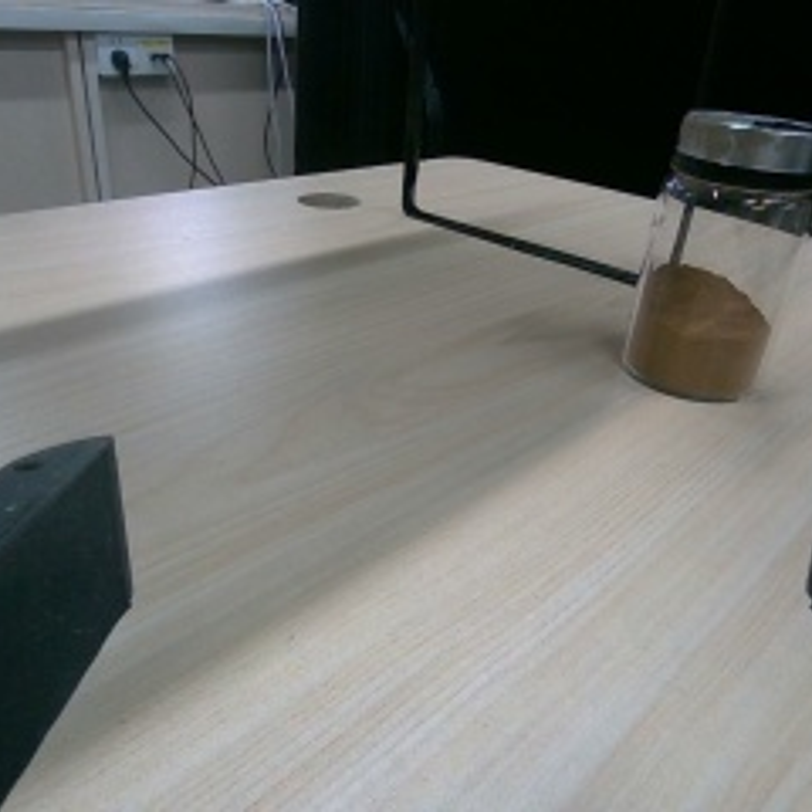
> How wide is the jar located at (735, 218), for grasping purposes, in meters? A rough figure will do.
approximately 0.05 meters
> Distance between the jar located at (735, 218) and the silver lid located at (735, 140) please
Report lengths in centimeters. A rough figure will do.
approximately 3 centimeters
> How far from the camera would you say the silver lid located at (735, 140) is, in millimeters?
approximately 260 millimeters
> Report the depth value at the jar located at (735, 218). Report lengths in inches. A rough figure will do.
approximately 11 inches
